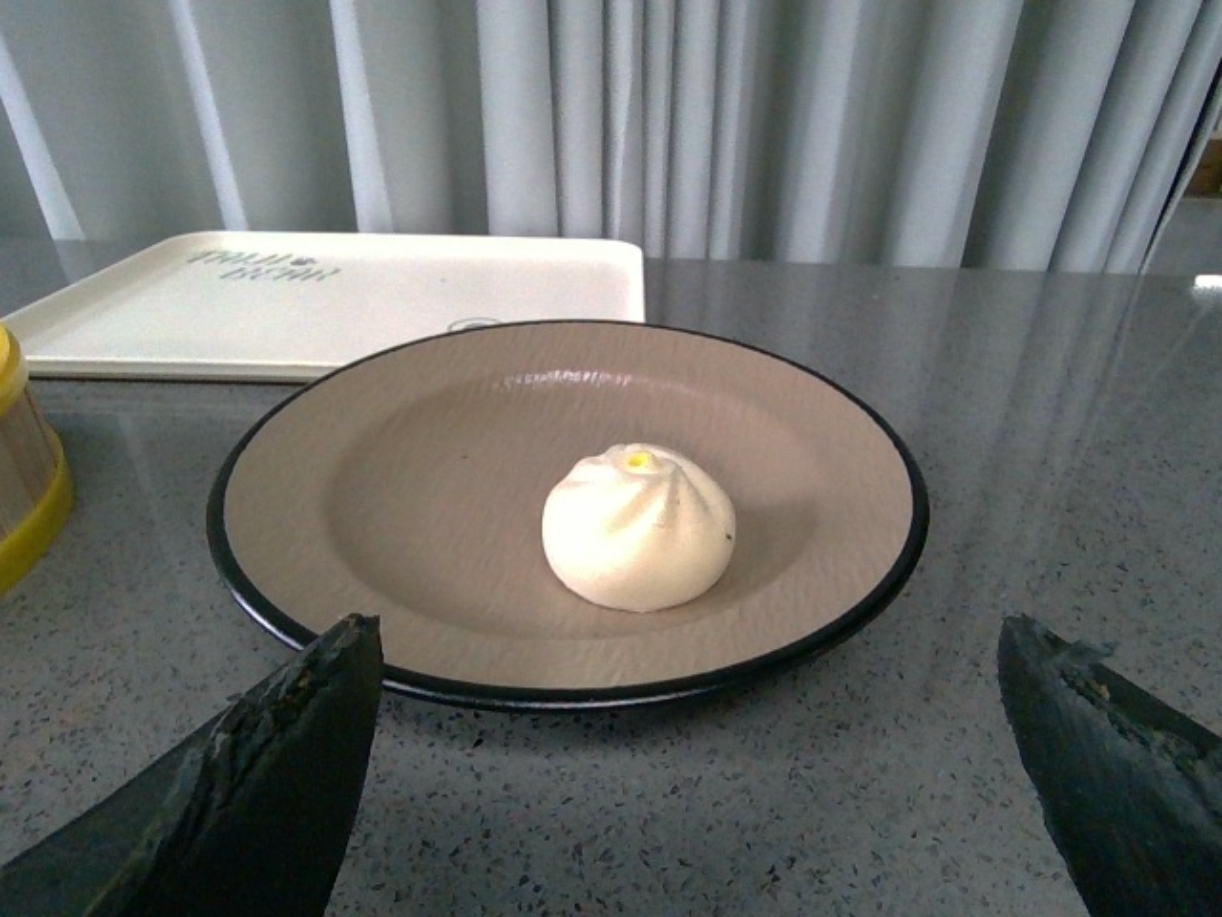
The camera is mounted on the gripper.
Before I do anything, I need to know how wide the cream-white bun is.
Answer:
56 mm.
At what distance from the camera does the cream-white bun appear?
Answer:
207 mm.
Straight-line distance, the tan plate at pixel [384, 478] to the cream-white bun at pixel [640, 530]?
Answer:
109 mm.
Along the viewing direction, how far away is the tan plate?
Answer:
269 mm.
